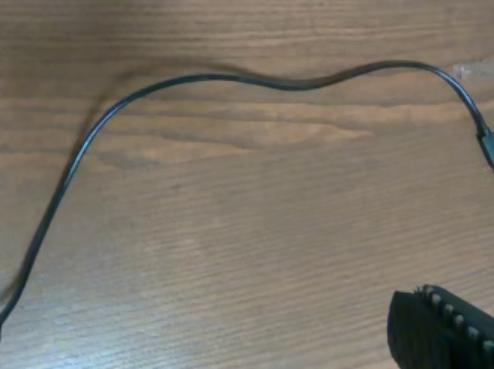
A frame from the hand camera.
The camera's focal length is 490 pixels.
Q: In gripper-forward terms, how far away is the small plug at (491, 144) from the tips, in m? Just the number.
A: 0.294
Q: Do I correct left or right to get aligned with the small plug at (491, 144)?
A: right
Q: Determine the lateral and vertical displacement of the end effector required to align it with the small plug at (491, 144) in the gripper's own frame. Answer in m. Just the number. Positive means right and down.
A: 0.246, 0.108
